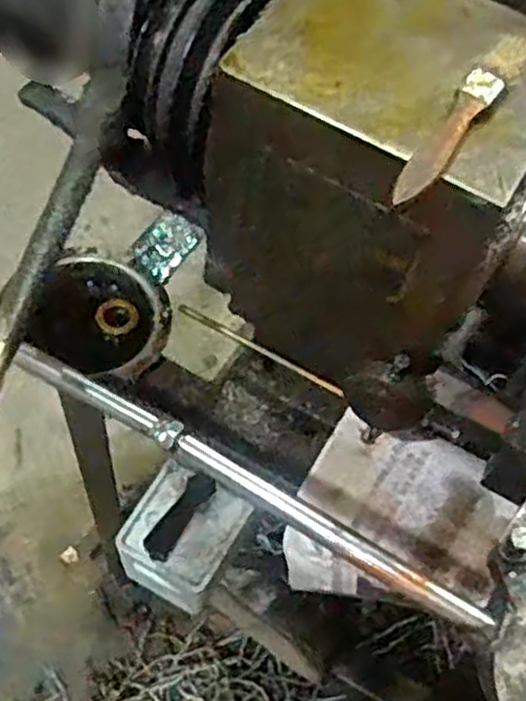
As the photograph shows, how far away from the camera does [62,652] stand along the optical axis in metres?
1.187

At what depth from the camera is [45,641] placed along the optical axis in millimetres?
1195

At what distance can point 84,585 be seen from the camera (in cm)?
126.9

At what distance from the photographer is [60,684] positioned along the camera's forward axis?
115.2 cm

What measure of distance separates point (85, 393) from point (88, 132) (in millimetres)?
164

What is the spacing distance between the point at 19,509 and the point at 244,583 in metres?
0.563

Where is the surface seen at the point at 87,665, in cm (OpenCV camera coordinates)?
(-28.1, 50.5, 117.5)

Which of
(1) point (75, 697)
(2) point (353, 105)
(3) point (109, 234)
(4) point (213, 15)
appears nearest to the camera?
(2) point (353, 105)

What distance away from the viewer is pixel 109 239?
5.542ft

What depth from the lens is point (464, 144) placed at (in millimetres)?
405

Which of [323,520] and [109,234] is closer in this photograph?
[323,520]

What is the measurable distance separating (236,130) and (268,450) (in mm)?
282

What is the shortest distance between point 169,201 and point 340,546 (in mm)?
287

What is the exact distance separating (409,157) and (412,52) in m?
0.080

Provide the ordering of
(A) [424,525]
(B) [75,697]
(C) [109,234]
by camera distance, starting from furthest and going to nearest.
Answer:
(C) [109,234] → (B) [75,697] → (A) [424,525]

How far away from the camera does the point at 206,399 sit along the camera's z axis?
2.139 ft

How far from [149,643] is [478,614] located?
2.989ft

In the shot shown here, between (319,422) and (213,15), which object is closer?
(213,15)

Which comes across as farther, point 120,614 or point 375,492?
point 120,614

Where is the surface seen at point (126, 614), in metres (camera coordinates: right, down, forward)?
(-0.230, 0.444, 1.240)

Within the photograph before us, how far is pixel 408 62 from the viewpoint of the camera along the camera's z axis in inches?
17.08

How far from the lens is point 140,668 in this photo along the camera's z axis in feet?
3.842

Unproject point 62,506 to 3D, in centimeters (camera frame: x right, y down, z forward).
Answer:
(-36.3, 28.4, 135.7)
